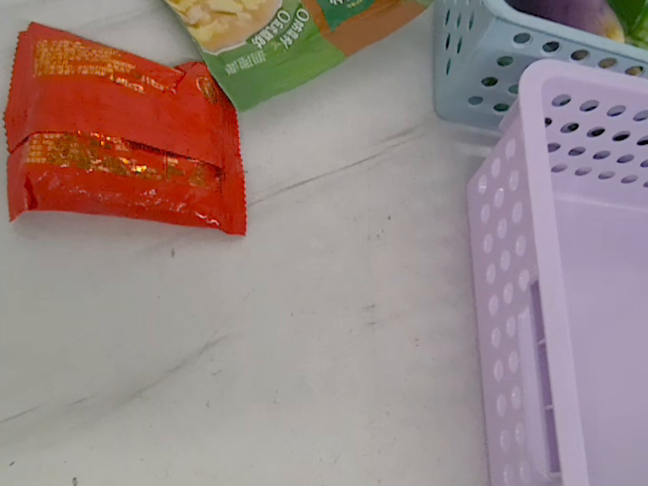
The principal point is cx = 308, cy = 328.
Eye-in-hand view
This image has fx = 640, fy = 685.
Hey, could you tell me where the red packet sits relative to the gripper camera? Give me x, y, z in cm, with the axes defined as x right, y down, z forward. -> -9.0, -8.2, 26.6
